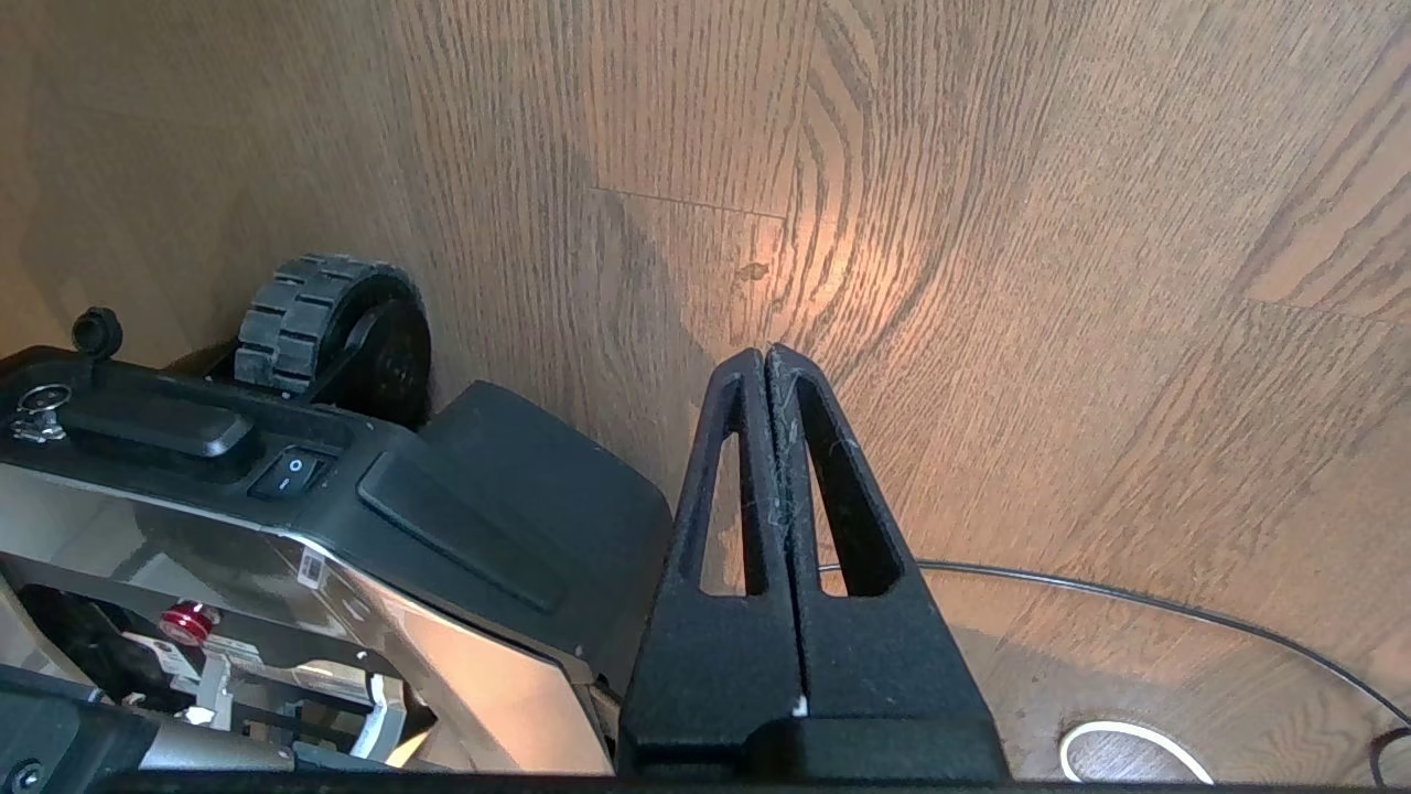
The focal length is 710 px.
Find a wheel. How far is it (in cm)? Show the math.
Pixel: (331, 299)
Edge pixels: (249, 306), (429, 353)
Span in the image = √((429 - 249)² + (353 - 306)²) = 186 px
Real span ≈ 11.9 cm
Distance = focal length · real span / span in the image = 710 · 11.9 / 186 = 45.4 cm
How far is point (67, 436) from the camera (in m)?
0.347
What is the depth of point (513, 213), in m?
0.462
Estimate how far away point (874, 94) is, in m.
0.366
